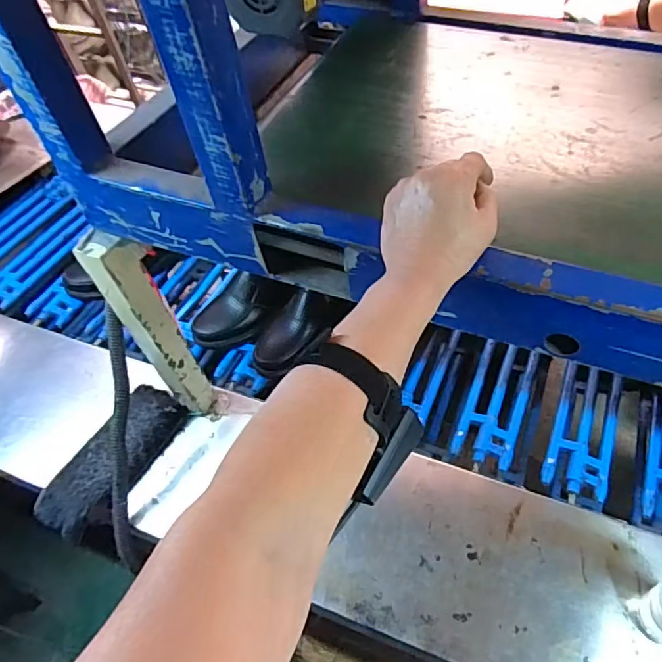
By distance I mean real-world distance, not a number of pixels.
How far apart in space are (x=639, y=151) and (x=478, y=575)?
1.701ft

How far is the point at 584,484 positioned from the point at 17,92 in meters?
0.788

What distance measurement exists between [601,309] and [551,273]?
0.046 metres

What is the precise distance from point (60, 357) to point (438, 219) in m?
0.775

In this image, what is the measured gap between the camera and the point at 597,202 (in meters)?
0.454

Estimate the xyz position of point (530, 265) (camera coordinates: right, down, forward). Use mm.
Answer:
(159, -52, 398)

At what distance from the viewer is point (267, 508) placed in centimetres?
24.7

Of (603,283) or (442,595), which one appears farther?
(442,595)

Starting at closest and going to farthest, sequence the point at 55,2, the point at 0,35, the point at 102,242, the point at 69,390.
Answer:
1. the point at 0,35
2. the point at 102,242
3. the point at 69,390
4. the point at 55,2

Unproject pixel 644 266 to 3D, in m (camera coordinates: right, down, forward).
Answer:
(0.266, -0.055, 0.412)

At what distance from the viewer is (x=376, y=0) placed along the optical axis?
0.691m

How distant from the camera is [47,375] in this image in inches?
36.15

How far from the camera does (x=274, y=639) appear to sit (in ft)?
0.768

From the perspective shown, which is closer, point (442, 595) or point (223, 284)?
point (442, 595)

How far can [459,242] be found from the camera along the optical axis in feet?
1.231

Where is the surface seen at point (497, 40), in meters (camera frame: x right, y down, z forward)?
(0.216, -0.374, 0.648)

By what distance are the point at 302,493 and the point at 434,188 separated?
236 mm

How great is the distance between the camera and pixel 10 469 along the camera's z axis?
0.831 meters

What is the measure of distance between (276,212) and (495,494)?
18.60 inches

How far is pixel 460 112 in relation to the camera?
1.834ft

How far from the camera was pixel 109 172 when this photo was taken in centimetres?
53.6

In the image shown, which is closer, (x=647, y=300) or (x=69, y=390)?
(x=647, y=300)

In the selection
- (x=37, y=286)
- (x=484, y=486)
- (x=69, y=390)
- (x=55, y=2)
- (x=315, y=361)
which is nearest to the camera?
(x=315, y=361)
